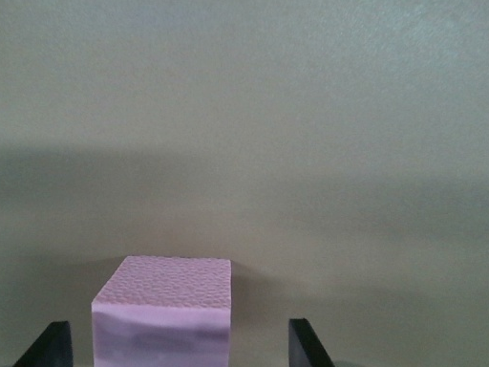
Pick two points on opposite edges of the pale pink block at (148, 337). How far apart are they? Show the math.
Physical span ≈ 5.5 cm
Opposite edges: (94, 337), (228, 337)
Apparent span = 228 - 94 = 134 px
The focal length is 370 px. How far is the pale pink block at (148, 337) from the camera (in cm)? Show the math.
Distance from the camera = focal length × physical span / apparent span = 370 × 5.5 / 134 = 15.2 cm
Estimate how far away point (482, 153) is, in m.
0.185
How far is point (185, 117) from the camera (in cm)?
19.0
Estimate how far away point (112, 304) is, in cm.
15.0
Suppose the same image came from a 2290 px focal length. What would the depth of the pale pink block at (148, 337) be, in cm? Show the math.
Distance from the camera = focal length × physical span / apparent span = 2290 × 5.5 / 134 = 94.0 cm
